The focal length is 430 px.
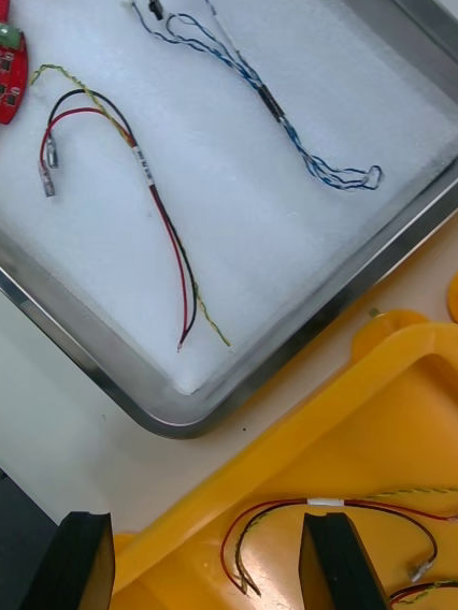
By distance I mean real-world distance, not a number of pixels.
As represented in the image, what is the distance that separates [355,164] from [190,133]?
0.094 metres

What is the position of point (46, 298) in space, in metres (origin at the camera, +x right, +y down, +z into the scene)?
(-0.114, -0.004, 0.261)

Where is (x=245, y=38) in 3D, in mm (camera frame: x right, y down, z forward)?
(9, -144, 233)

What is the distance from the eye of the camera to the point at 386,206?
238 millimetres

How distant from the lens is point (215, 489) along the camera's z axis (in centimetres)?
21.5

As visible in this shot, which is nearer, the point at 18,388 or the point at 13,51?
the point at 13,51

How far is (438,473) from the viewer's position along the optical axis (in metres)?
0.262

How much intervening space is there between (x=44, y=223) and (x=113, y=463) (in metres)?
0.174

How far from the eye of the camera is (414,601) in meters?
0.279

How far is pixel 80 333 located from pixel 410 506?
23.5 cm

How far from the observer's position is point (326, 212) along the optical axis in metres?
0.242

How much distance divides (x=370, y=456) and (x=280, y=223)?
0.155 m

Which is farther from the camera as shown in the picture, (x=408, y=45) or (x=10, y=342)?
(x=10, y=342)

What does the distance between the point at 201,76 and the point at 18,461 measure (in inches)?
11.70

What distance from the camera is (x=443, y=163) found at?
0.231 meters

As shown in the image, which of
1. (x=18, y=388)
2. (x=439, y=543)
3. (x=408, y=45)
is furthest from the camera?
(x=18, y=388)

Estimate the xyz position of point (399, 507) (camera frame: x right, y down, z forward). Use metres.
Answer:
(0.108, 0.129, 0.269)

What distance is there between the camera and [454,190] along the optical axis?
20.5 centimetres

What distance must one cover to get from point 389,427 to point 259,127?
0.637ft

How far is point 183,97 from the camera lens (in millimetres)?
243

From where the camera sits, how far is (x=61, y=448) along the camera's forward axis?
12.00 inches

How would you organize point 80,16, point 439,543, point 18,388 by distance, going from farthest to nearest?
point 18,388 > point 439,543 > point 80,16
